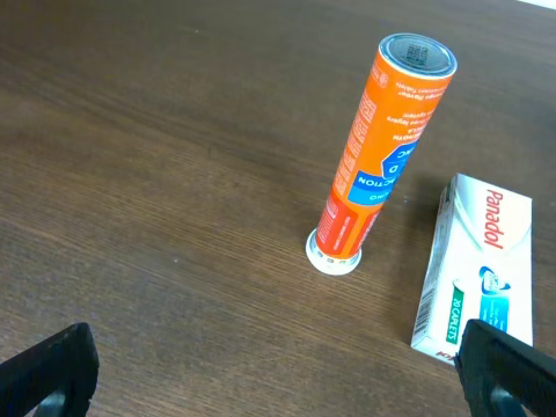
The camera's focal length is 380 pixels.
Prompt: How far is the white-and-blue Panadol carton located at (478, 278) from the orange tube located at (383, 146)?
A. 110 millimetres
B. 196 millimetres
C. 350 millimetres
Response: A

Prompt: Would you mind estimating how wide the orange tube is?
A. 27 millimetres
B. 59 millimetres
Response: A

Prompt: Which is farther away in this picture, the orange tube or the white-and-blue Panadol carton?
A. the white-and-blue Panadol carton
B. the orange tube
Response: A

